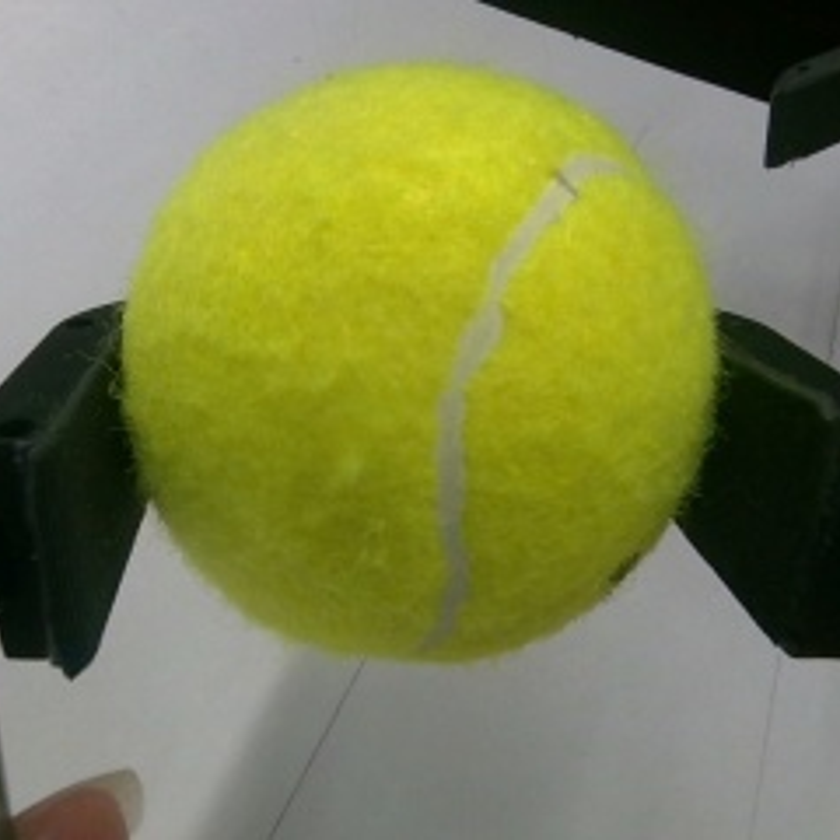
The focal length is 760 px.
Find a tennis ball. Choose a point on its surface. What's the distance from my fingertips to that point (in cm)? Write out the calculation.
Where the fingertips would meet: at (386, 387), depth ≈ 10.8 cm
Tennis ball: at (418, 327), depth ≈ 5.5 cm
Ahead = object depth - fingertip depth = 5.5 - 10.8 = -5.3 cm
Right of the fingertips ≈ 0.0 cm
Down from the fingertips ≈ -0.2 cm
Total distance = √(ahead² + right² + down²) = √((-5.3)² + 0.0² + (-0.2)²) = 5.3 cm
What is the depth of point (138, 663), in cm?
17.2
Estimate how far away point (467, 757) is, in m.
0.169
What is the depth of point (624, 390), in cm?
5.9
